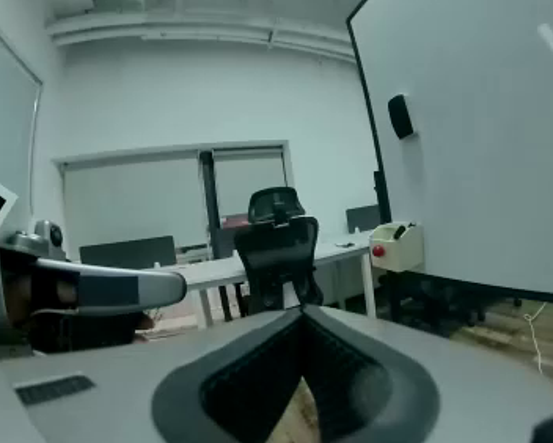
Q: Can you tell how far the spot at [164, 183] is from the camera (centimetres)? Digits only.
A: 215.5
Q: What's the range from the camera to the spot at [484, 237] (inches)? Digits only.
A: 15.5
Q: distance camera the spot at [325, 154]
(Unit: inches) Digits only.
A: 95.3
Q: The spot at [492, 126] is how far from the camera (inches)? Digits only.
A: 12.9
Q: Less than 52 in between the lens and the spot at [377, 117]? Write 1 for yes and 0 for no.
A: 1
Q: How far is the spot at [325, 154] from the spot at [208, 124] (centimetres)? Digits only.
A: 124.4
